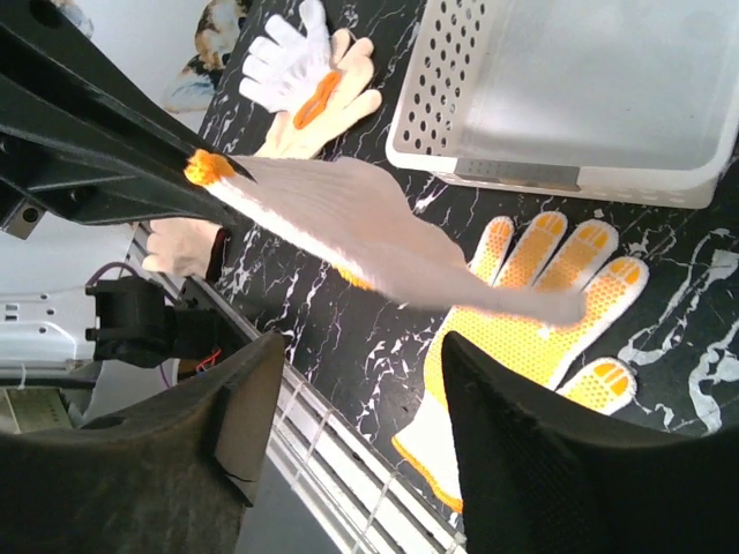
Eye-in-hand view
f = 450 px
Query: What's the depth to the surface at (x=238, y=383)? Answer in mm.
Result: 97 millimeters
Query: What's the camera's distance to the surface at (x=357, y=463)? Answer in mm.
Result: 411 millimeters
Query: How much further from the lens than the surface at (x=644, y=416) is the surface at (x=335, y=449)? Answer in mm.
Result: 148 millimeters
Query: Estimate the camera's range to the surface at (x=30, y=120). Answer in mm.
Result: 136 millimeters
Query: What's the spatial distance between the surface at (x=30, y=120) and the surface at (x=238, y=383)? Answer in mm.
Result: 110 millimeters
Query: Calculate the distance from the surface at (x=13, y=338) to the surface at (x=470, y=200). Answer in mm.
Result: 430 millimeters
Query: From the camera, how far is the surface at (x=470, y=200)? Answer in mm.
Result: 386 millimeters
Query: How much distance separates the camera from the surface at (x=13, y=338)? Answer in mm.
Result: 409 millimeters
